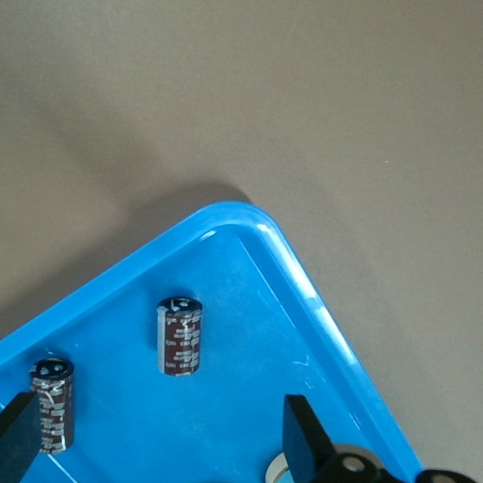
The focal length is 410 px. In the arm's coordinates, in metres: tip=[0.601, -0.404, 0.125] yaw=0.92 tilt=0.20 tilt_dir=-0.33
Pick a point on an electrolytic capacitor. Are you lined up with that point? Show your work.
Electrolytic capacitor: pixel (50, 373)
Where the gripper would land: (160, 312)
Gap right in the picture ≈ -0.076 m
Gap up in the picture ≈ -0.044 m
Picture right, in the arm's axes = (cos(yaw), sin(yaw)) = (cos(0.92), sin(0.92)) = (0.606, 0.796)
Picture up, in the arm's axes = (-sin(yaw), cos(yaw)) = (-0.796, 0.606)
Move = gap right × picture right + gap up × picture up = -0.076 × (0.606, 0.796) + (-0.044) × (-0.796, 0.606) = (-0.011, -0.087) m
New position = tip + move = (0.601, -0.404) + (-0.011, -0.087) = (0.590, -0.491) m
Distance to move = √((-0.011)² + (-0.087)²) = 0.088 m
Lined up (within 0.02 m)? 0.088 ≥ 0.02, so no
